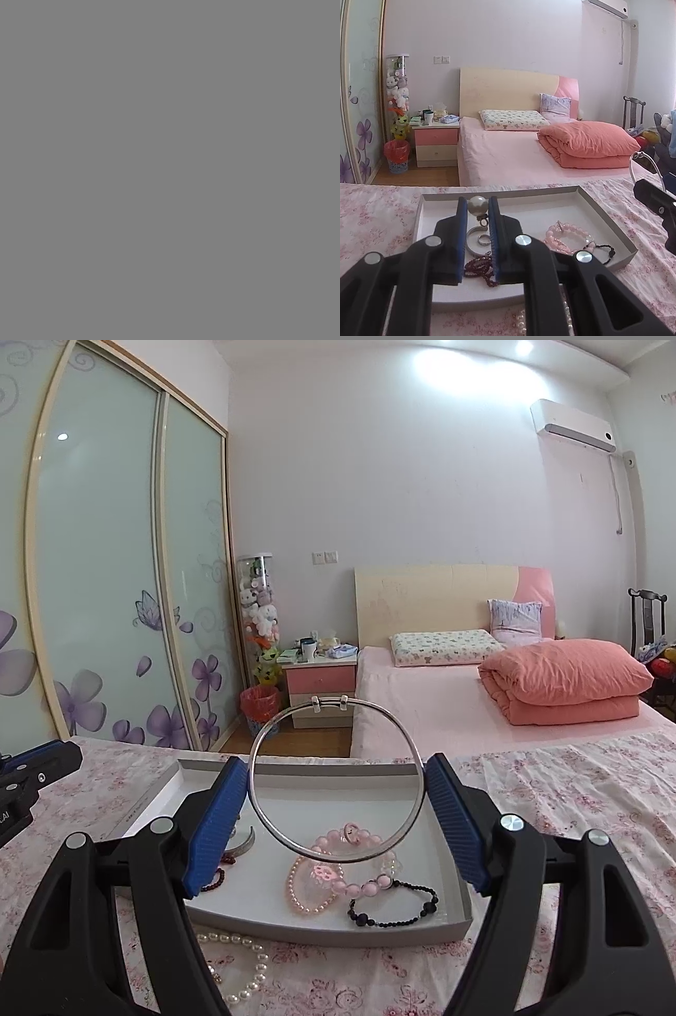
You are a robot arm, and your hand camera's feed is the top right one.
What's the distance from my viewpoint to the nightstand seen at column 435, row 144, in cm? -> 185.2 cm.
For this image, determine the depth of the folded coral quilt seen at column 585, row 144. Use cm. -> 121.7 cm.
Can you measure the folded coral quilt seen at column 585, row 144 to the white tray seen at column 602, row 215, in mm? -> 961 mm.
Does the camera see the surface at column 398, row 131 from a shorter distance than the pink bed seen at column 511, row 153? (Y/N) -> N.
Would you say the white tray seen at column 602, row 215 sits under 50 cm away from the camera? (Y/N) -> Y.
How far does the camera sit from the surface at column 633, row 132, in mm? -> 2146 mm.
